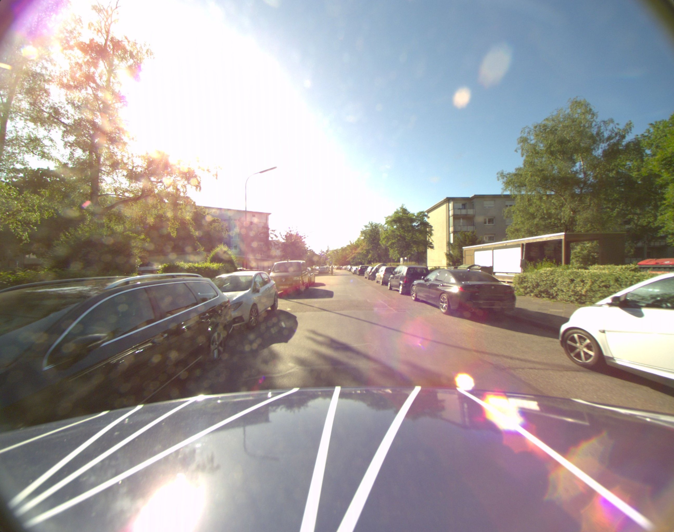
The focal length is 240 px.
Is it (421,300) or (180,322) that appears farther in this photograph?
(421,300)

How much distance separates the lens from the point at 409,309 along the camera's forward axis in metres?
8.99

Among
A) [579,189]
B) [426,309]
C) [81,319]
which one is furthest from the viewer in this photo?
[579,189]

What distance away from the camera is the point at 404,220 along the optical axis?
138 ft

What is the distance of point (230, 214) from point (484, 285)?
64175 mm

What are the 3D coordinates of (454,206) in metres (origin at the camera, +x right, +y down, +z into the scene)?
(18.82, -10.02, 38.29)

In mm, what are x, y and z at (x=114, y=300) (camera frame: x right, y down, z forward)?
(-2301, 331, 2426)

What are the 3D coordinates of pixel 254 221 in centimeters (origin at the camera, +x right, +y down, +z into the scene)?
(-2247, -1258, 6383)

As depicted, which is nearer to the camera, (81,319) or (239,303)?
(81,319)

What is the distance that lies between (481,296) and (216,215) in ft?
211

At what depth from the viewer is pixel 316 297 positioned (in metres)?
12.3

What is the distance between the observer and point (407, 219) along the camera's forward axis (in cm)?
3806

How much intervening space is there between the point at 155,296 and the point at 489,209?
43795mm

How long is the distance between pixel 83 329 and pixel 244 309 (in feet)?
11.9

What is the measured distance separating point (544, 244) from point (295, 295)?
17804 millimetres

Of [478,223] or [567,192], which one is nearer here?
[567,192]

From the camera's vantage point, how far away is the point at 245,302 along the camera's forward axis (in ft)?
19.3

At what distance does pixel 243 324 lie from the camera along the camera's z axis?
5.48 metres

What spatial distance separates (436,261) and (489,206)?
468 inches

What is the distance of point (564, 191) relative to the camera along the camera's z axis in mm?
19088

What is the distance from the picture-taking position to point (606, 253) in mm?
13786

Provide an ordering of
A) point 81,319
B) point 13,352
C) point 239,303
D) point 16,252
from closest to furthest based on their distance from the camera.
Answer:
point 81,319
point 13,352
point 239,303
point 16,252

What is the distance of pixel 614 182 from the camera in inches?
695
